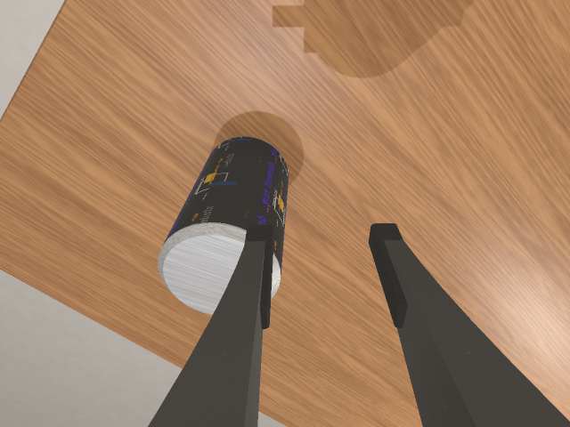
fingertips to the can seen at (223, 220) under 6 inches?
Yep
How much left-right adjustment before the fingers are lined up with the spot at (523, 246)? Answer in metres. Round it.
Roughly 0.20 metres to the right.
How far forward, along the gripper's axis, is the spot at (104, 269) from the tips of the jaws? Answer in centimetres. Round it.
It's 18 centimetres.
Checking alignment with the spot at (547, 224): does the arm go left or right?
Looks like right.
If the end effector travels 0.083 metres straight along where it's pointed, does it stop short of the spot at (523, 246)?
Yep
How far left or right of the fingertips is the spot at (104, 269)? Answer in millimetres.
About 192 millimetres to the left.
